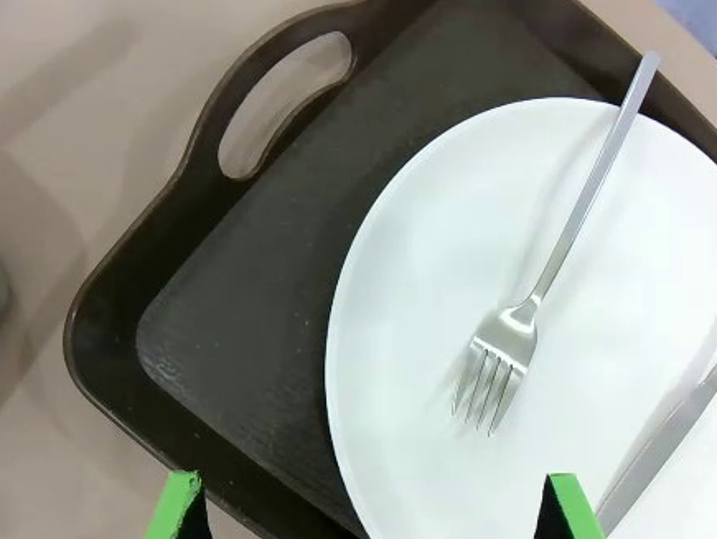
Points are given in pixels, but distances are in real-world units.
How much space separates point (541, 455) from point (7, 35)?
13.05 inches

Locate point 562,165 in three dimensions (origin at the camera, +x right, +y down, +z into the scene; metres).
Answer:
(0.095, -0.050, 0.266)

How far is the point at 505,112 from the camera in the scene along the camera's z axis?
258mm

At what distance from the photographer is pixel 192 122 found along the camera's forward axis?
25.8 cm

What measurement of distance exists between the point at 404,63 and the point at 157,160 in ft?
0.410

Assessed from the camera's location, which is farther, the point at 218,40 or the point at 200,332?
the point at 218,40

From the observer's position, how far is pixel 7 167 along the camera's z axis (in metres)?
0.242

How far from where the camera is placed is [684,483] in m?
0.250

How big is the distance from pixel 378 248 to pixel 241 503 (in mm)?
114

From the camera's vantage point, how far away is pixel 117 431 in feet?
0.747

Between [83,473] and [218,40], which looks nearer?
[83,473]

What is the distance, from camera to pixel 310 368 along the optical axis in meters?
0.244

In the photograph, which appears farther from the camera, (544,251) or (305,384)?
(544,251)

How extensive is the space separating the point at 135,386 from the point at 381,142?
15.1cm

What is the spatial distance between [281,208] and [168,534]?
0.173 m

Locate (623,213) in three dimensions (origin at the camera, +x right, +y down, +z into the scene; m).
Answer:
(0.129, -0.029, 0.272)

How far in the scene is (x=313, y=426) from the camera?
240 mm

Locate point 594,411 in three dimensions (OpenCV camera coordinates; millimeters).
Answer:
(108, 64, 254)

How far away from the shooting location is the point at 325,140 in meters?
0.265

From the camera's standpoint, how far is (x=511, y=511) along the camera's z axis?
23.7 cm

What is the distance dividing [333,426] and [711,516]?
0.645 ft
